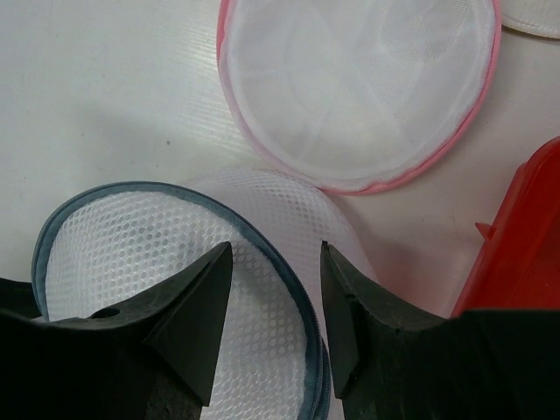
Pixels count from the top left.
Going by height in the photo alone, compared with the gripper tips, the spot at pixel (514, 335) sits lower.
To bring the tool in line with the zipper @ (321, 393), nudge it right.
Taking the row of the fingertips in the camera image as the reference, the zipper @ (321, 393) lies below it.
